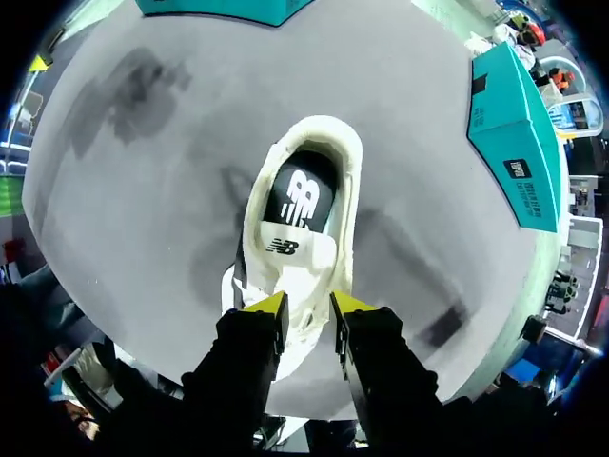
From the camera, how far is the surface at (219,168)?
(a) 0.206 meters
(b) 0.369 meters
(a)
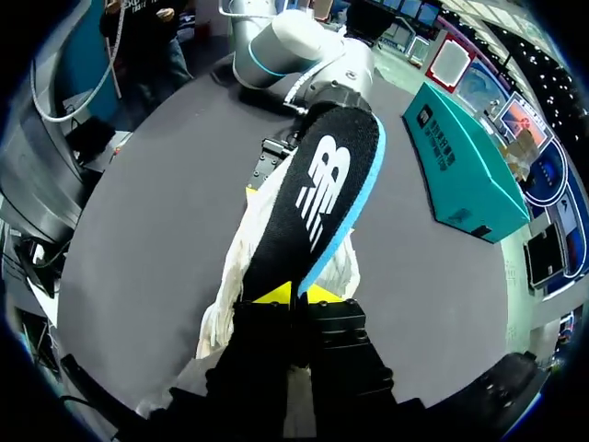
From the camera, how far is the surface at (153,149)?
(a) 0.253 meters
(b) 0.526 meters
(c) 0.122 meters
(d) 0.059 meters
(a)
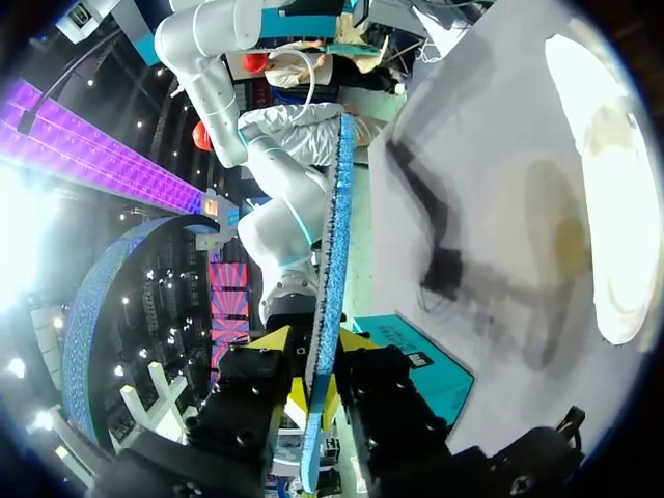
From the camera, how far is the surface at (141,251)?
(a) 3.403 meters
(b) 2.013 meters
(a)
